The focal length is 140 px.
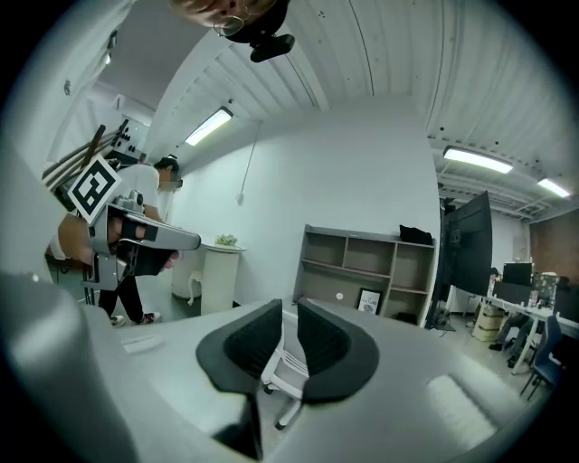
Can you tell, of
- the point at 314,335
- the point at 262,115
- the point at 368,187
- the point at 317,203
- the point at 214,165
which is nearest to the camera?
the point at 314,335

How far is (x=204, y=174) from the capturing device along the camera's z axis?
2363 mm

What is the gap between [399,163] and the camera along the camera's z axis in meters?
0.817

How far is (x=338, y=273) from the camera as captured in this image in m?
0.946

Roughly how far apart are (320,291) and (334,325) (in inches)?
40.50

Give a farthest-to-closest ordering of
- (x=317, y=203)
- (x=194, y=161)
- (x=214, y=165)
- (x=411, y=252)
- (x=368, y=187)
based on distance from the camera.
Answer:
1. (x=194, y=161)
2. (x=214, y=165)
3. (x=317, y=203)
4. (x=368, y=187)
5. (x=411, y=252)

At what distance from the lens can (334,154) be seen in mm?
1093

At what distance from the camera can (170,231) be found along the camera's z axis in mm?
136

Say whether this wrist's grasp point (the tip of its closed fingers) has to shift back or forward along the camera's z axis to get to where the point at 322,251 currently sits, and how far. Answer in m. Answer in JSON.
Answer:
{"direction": "forward", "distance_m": 0.914}

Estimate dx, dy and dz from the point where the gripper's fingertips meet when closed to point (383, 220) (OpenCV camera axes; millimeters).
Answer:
(665, -132, 738)

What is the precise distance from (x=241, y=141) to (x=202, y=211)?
4.383 ft

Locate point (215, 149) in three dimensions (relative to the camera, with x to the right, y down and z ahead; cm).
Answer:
(-148.5, -166.5, 234.6)

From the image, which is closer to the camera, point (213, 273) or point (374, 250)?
point (374, 250)

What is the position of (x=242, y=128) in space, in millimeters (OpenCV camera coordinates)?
(-796, -1782, 1981)

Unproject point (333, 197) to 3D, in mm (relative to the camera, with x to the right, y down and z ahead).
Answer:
(356, -271, 1048)

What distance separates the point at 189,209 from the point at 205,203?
745mm

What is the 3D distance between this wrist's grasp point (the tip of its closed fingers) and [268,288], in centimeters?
122.8

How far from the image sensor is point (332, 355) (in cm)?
6.2

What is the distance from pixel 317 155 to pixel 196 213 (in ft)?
7.426

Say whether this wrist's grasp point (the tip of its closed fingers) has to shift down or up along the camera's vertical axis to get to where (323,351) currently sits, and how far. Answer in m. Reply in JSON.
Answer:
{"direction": "down", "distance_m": 0.026}

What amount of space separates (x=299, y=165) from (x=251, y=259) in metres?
1.060

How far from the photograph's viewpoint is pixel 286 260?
3.848 ft

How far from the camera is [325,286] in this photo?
3.208ft

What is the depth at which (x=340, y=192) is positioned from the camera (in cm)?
102.3

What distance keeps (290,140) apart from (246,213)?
977mm

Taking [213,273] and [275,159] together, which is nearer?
[213,273]
